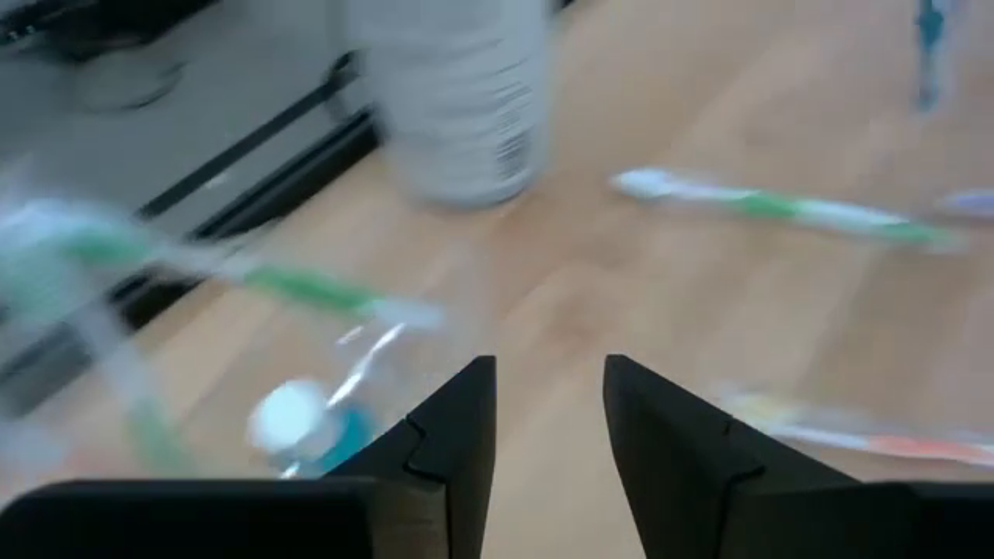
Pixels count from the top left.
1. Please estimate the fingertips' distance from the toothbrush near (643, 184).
23.7 centimeters
